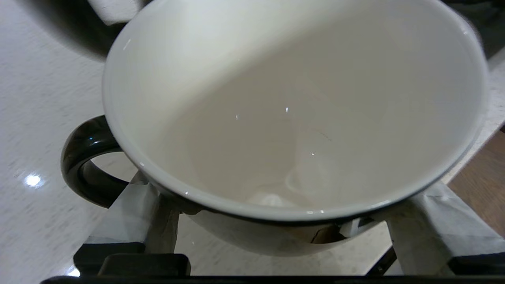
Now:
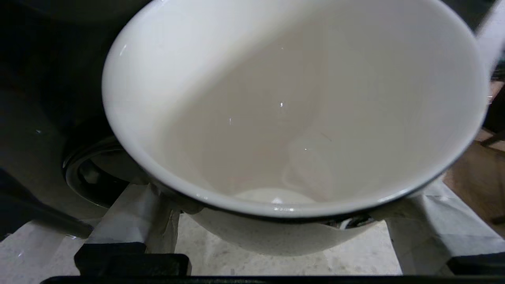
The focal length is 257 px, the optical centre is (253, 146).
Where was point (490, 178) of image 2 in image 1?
out of view
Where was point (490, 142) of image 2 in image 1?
out of view
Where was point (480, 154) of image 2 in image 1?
out of view
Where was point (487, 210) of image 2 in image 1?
out of view
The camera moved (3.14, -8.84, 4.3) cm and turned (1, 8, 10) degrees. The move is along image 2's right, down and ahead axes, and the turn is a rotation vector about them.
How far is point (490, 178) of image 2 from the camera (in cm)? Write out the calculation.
Match in image 1: out of view, so can't triangulate
Estimated depth ≈ 99.9 cm
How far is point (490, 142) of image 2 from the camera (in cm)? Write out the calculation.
Match in image 1: out of view, so can't triangulate
Estimated depth ≈ 106.7 cm
